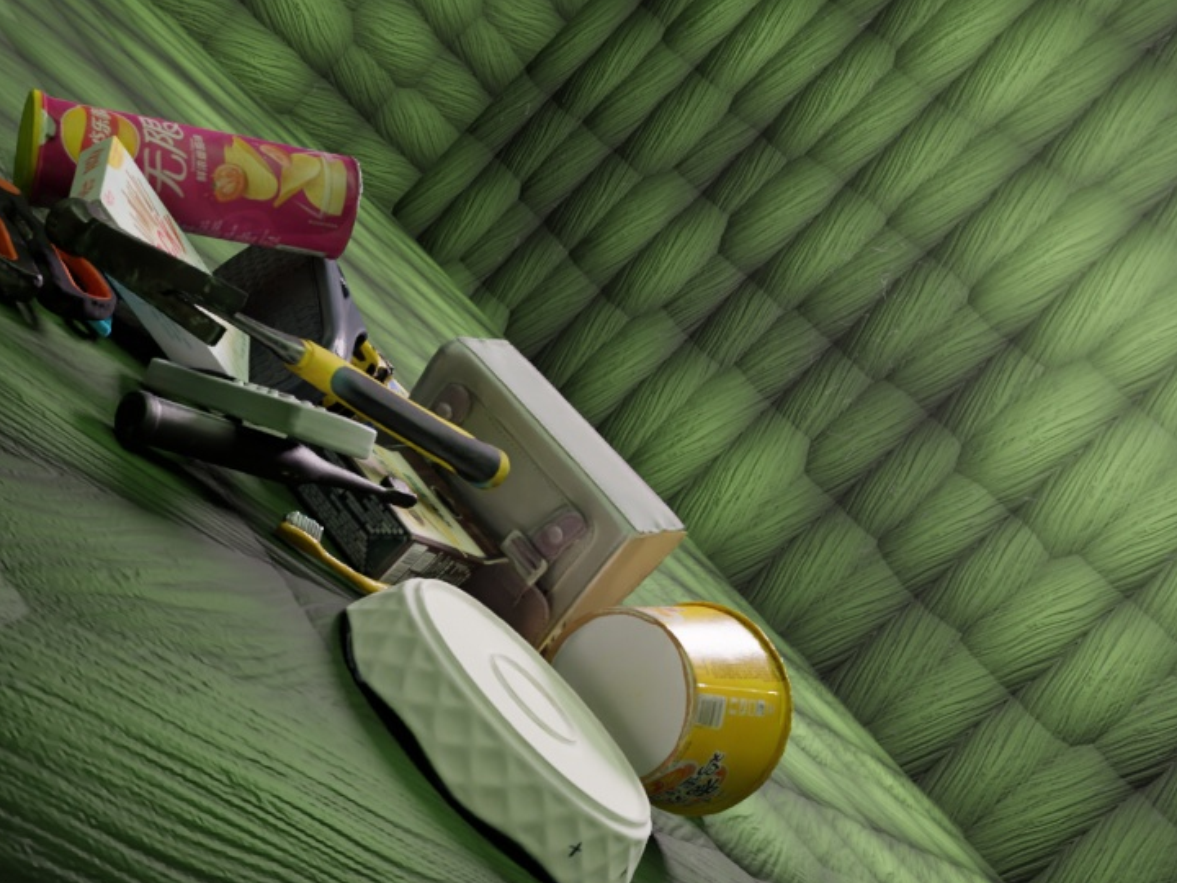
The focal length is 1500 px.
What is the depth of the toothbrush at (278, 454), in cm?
80.7
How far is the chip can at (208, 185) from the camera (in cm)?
95.2
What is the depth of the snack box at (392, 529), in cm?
94.6
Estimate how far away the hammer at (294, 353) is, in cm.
84.8
